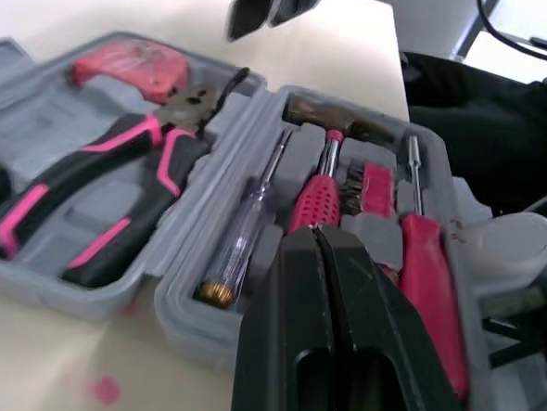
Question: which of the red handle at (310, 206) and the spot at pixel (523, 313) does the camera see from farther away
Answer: My answer is the spot at pixel (523, 313).

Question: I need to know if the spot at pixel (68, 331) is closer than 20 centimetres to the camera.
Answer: Yes

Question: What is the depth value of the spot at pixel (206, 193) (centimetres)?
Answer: Roughly 16.0 centimetres from the viewpoint.

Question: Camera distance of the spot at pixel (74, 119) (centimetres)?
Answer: It's about 19.7 centimetres away.

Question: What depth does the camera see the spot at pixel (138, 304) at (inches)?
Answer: It's roughly 5.5 inches from the lens.

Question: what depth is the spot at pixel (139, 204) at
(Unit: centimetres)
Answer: Estimated at 15.3 centimetres.

